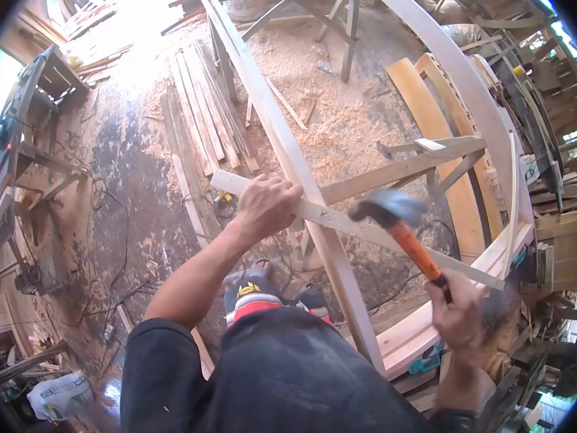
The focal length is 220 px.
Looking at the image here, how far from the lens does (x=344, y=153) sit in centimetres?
146.0

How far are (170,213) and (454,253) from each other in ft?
7.36

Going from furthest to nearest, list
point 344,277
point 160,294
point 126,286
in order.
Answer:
1. point 126,286
2. point 344,277
3. point 160,294

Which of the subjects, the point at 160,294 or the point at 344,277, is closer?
the point at 160,294

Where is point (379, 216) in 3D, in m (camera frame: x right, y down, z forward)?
(0.111, -0.001, 0.256)

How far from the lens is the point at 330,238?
0.40m

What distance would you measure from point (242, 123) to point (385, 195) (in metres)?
1.33

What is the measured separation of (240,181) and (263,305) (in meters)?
0.36

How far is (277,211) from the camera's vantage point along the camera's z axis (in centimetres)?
35.5

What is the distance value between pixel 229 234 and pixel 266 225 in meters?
0.06

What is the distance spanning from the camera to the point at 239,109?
1.43 metres

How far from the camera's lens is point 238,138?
132.1cm

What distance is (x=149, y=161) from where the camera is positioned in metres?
1.32

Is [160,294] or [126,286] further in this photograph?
[126,286]

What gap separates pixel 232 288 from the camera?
2.446ft

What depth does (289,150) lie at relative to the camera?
1.358ft

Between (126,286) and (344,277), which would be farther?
(126,286)

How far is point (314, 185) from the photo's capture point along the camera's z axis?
0.41m

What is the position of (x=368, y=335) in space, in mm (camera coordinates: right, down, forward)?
(173, 255, 404)

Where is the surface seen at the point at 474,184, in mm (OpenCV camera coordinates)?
(1596, -285, 1388)

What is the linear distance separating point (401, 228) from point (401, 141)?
1.61 meters

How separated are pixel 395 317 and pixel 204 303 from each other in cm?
155.3

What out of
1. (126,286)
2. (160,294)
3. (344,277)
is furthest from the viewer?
(126,286)
